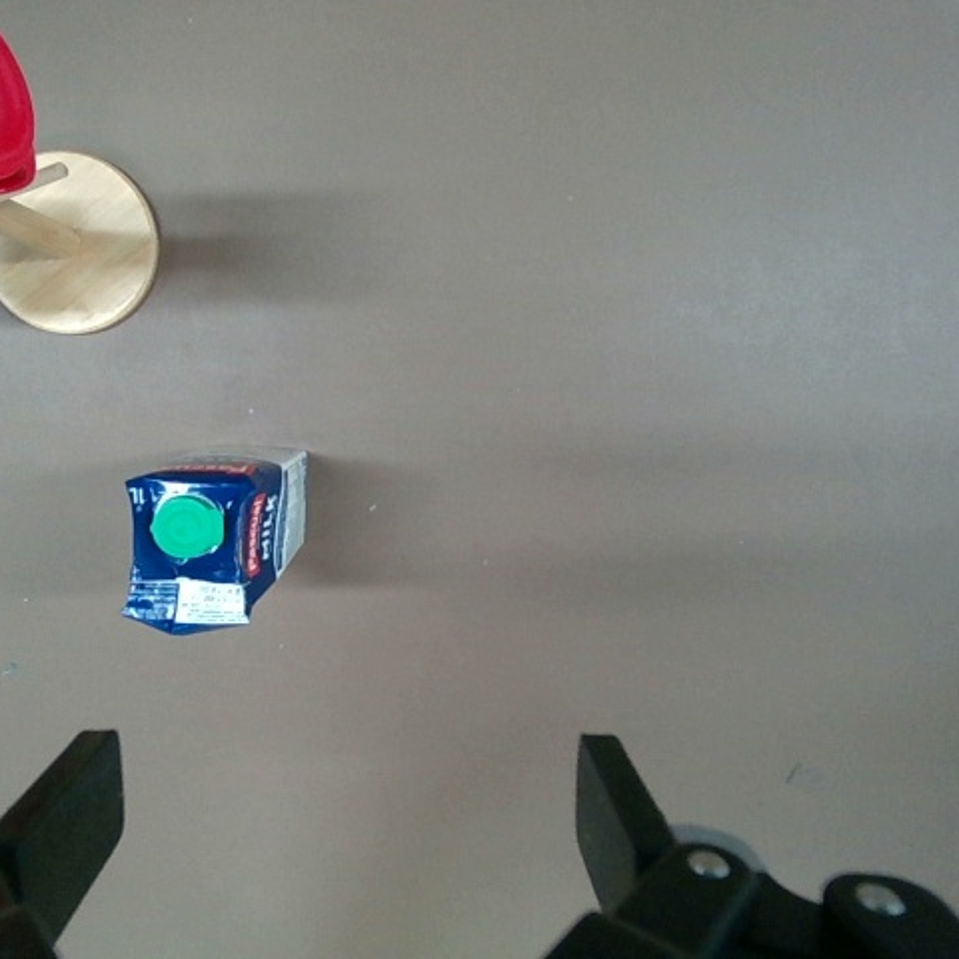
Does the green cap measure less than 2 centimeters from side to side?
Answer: no
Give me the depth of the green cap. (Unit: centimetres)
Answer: 38.3
